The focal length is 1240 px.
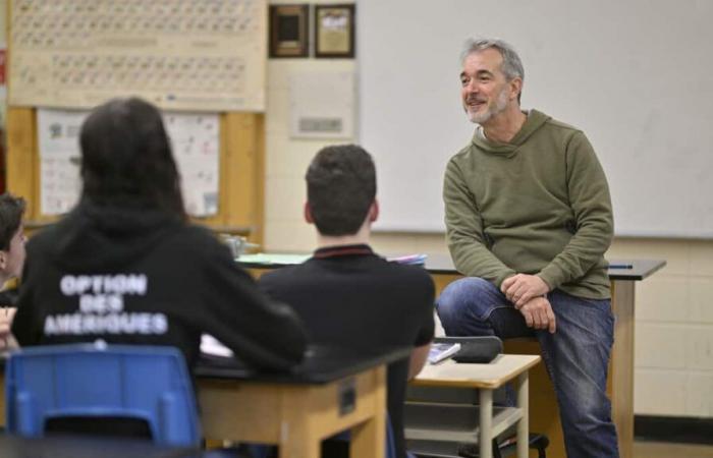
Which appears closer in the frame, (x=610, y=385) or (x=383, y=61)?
(x=610, y=385)

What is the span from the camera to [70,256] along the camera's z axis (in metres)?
2.32

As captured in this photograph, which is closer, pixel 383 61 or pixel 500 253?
pixel 500 253

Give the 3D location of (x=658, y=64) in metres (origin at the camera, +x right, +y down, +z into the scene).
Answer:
(1.34, -0.73, 5.50)

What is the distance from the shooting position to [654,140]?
5.51 metres

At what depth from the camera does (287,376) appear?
222 cm

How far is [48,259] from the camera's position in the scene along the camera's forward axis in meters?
2.35

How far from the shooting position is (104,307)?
2273 millimetres

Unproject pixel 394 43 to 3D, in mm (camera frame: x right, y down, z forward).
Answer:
(179, -870, 5785)

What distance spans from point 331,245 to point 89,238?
2.06 ft

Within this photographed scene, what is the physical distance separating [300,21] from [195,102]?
0.64 meters

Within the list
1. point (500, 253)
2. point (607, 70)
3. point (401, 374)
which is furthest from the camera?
point (607, 70)

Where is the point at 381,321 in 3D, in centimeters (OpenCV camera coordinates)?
(5, 20, 270)

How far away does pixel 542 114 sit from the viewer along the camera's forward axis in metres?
4.16

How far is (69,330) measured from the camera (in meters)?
2.31

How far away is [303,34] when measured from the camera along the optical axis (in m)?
5.91

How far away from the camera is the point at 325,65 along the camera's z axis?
5.89 m

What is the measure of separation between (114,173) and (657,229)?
3728mm

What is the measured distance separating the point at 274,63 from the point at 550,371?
2525mm

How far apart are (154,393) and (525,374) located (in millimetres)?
1540

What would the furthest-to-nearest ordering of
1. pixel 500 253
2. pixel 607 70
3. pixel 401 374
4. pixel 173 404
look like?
1. pixel 607 70
2. pixel 500 253
3. pixel 401 374
4. pixel 173 404

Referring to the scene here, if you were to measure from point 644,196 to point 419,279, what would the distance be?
3000 mm

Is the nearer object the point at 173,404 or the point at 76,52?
the point at 173,404
